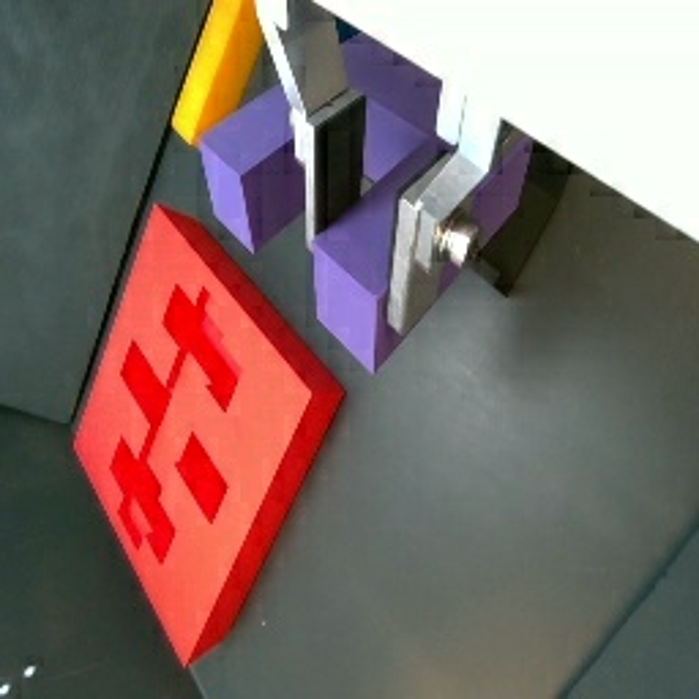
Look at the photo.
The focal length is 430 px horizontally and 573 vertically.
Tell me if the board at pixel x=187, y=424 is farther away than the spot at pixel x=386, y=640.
yep

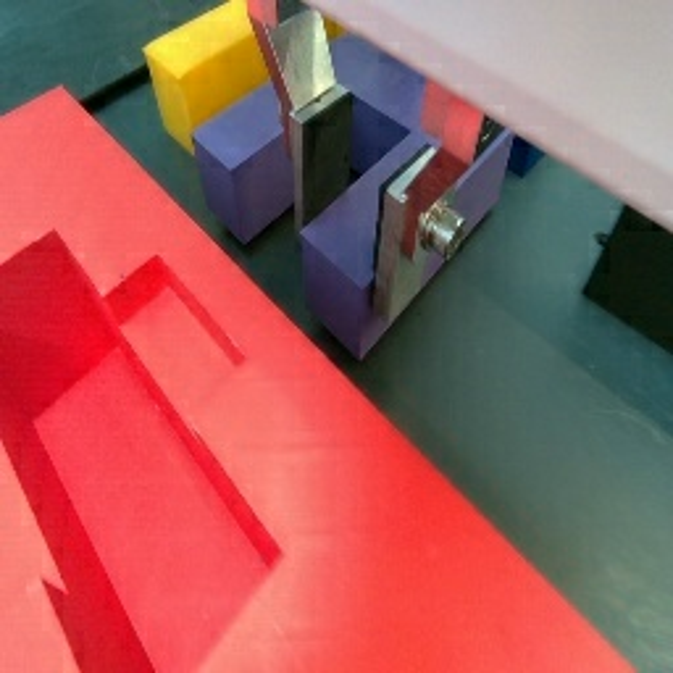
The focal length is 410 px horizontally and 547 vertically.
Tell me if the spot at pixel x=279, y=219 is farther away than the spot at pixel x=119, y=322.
yep

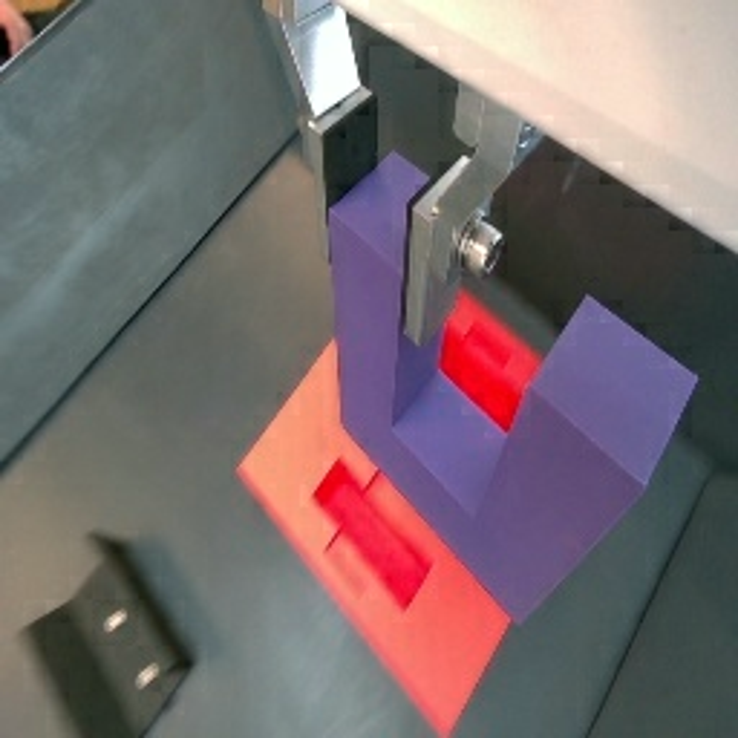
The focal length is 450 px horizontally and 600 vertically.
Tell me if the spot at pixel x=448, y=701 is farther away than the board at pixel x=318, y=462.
nope

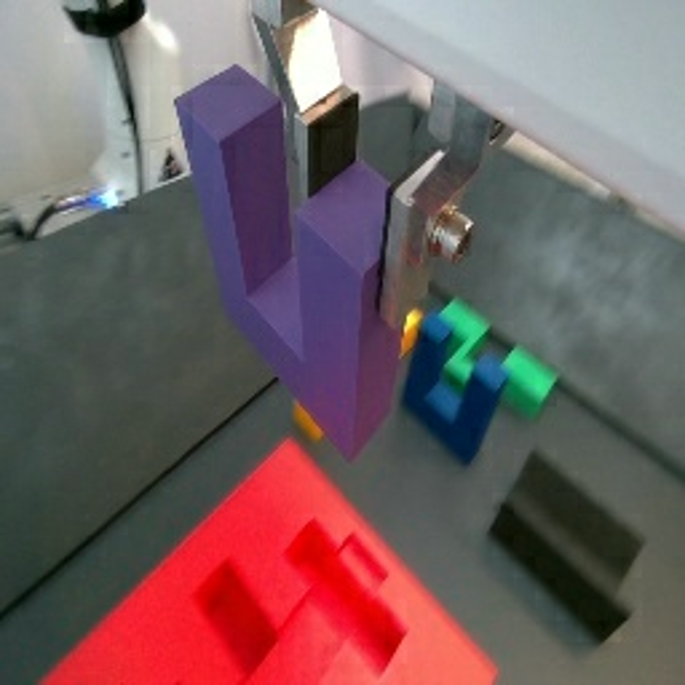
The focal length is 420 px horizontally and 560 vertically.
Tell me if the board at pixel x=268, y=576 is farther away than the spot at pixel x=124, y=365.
nope

